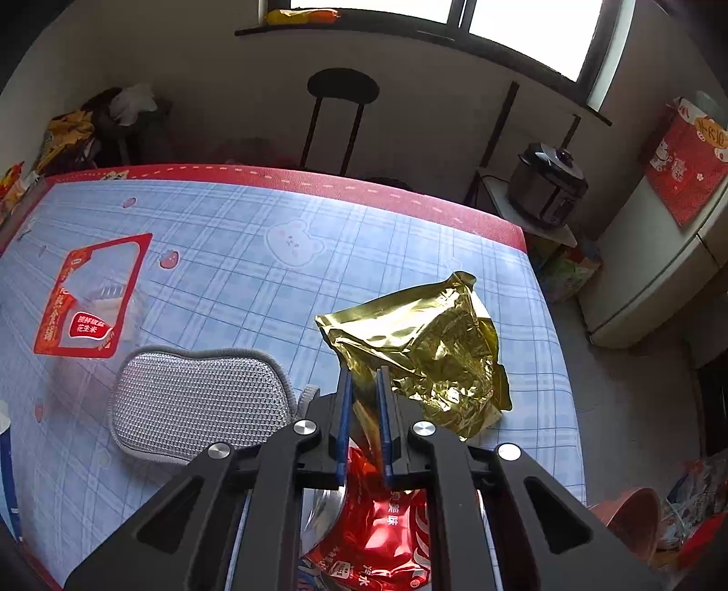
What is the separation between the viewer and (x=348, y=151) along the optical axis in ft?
2.750

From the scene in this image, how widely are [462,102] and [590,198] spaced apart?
2.877ft

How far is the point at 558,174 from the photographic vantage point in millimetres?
674

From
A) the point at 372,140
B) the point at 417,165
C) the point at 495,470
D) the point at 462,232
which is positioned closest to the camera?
the point at 495,470

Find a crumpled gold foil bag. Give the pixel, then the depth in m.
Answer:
(423, 341), 0.134 m

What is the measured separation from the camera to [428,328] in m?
0.139

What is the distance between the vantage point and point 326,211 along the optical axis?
11.94 inches

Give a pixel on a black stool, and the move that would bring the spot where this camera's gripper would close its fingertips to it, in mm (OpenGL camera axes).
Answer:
(341,91), offset (-67, 711, -578)

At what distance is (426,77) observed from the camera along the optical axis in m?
0.767

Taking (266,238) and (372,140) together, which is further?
(372,140)

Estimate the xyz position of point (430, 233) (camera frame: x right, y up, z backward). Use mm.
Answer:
(76, 78, -302)

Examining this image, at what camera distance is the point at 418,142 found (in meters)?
1.023

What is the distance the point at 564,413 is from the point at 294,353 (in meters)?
0.241

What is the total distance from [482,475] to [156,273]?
1.033 feet

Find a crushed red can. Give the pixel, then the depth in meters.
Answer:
(382, 528), 0.116 meters

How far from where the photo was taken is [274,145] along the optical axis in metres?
1.041

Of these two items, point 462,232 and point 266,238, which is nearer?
point 266,238

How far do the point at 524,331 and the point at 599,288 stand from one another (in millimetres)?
1394

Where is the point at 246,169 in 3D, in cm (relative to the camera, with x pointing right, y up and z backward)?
(-16.4, 18.9, -34.3)

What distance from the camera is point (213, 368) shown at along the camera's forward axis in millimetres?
178
